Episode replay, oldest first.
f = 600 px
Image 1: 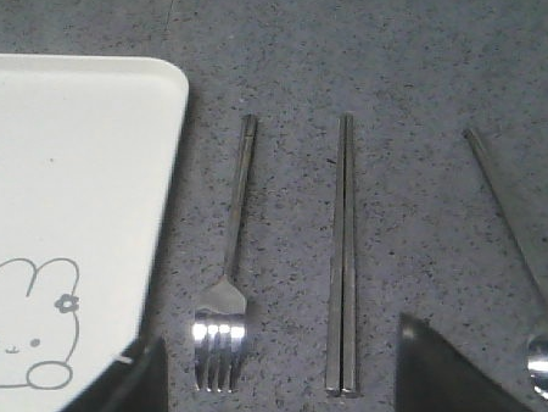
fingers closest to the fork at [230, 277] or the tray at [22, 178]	fork
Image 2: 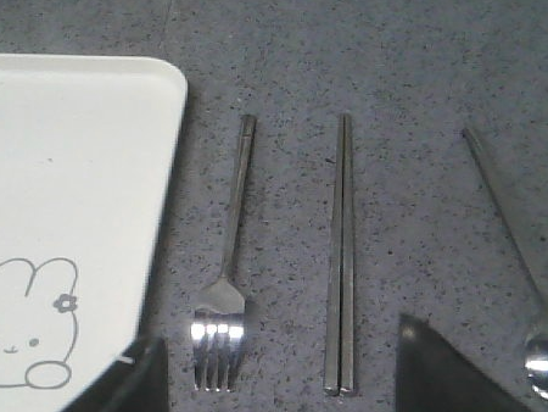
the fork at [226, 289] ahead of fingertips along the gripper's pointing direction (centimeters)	16.7
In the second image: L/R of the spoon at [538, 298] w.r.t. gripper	right
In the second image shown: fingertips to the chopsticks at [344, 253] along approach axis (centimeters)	19.2
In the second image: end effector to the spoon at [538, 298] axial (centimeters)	16.8
